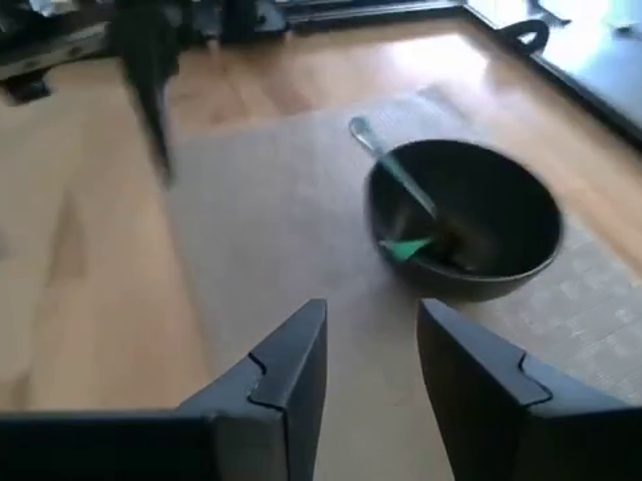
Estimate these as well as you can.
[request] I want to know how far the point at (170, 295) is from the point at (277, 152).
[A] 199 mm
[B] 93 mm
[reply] [A]
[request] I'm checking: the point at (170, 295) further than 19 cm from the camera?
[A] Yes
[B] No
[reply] [A]
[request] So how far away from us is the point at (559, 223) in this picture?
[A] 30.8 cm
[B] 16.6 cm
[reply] [A]
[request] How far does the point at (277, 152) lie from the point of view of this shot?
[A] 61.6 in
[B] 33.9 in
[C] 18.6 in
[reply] [C]
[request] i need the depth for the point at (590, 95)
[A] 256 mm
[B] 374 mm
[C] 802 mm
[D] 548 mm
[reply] [D]
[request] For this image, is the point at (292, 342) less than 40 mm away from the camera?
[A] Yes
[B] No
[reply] [B]
